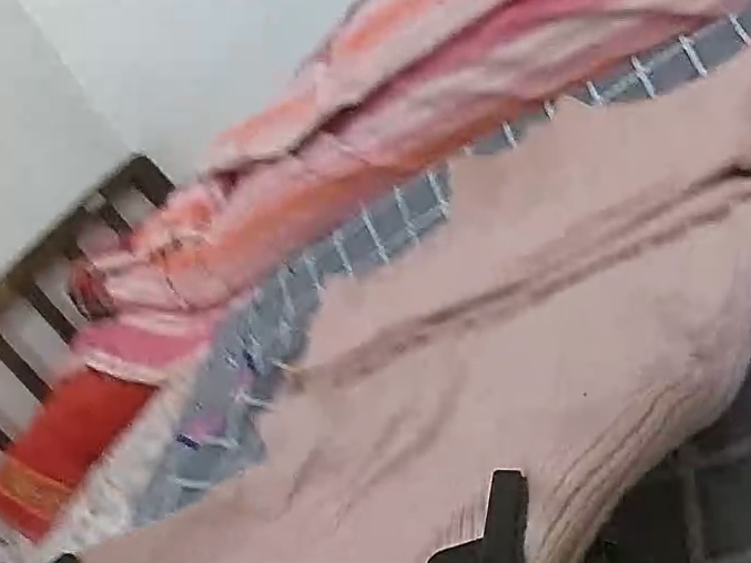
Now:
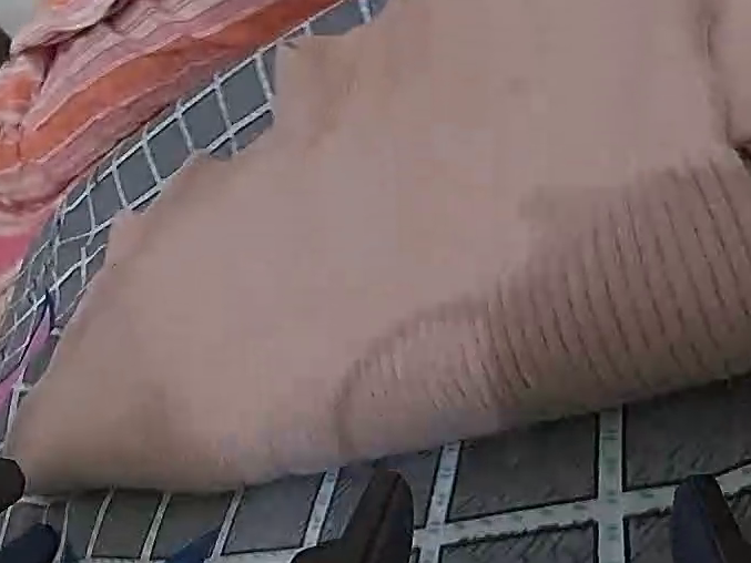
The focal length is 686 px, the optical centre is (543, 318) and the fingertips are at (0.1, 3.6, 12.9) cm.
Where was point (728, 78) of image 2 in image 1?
[726, 139]
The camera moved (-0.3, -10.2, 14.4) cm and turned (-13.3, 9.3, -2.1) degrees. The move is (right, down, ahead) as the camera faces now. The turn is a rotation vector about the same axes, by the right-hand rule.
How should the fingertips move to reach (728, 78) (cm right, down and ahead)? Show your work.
Match in image 1: (726, 139)
Lens distortion: significant, but it mostly cancels in the depth
With the camera's turn undone = (726, 139) rotated by (13.3, -9.3, 2.1) degrees = (631, -31)
Shift in y = -31 - 78 = -109 px
Pixels from centre = -31 - 318 = -349 px
Depth = (focal length · move down - pixels from centre · move ahead) / shift = (686 · (-10.2) - (-349) · 14.4) / (-109) = (-6997.2 - (-5025.6)) / (-109) = -1971.6 / (-109) = 18.1 cm
Right of the camera ≈ 5.2 cm
Down from the camera ≈ -6.8 cm
From the fingertips = (right, down, depth) - fingertips = (5.2, -6.8, 18.1) - (0.1, 3.6, 12.9) = (5.1, -10.4, 5.2) cm
Would closing now pinch that exact spot? no
